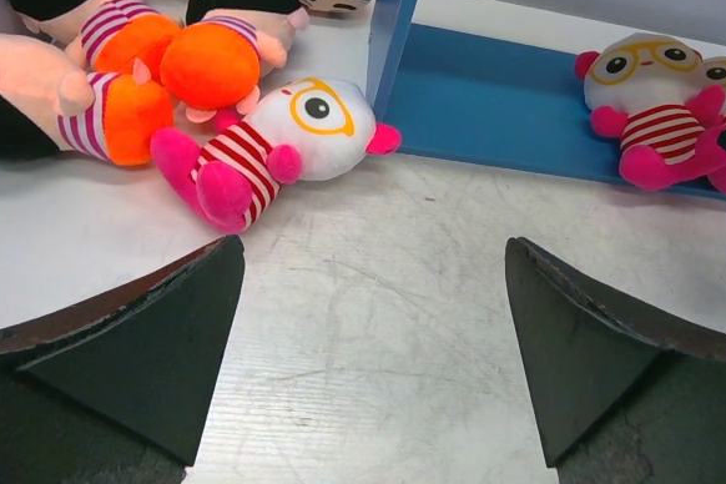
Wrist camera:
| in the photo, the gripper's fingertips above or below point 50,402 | Above |
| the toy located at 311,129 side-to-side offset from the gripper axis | Left 65 millimeters |
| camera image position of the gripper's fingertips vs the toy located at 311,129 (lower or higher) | Lower |
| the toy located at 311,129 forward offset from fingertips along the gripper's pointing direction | 209 millimeters |
